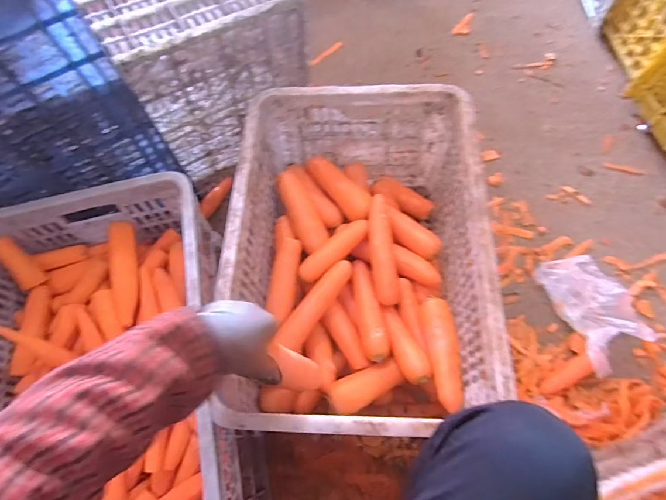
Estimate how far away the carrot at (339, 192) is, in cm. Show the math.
Edges: (315, 156), (367, 217)
Actual size ≈ 15.2 cm
Apparent size = √((367 - 315)² + (217 - 156)²) = 80 px
Focal length ≈ 400 px
Distance = focal length · actual size / apparent size = 400 · 15.2 / 80 = 76.0 cm
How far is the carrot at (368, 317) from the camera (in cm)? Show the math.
Edges: (356, 260), (380, 361)
Actual size ≈ 17.4 cm
Apparent size = √((380 - 356)² + (361 - 260)²) = 104 px
Distance = focal length · actual size / apparent size = 400 · 17.4 / 104 = 66.9 cm
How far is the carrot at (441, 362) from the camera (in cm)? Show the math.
Edges: (431, 297), (456, 411)
Actual size ≈ 18.0 cm
Apparent size = √((456 - 431)² + (411 - 297)²) = 117 px
Distance = focal length · actual size / apparent size = 400 · 18.0 / 117 = 61.5 cm
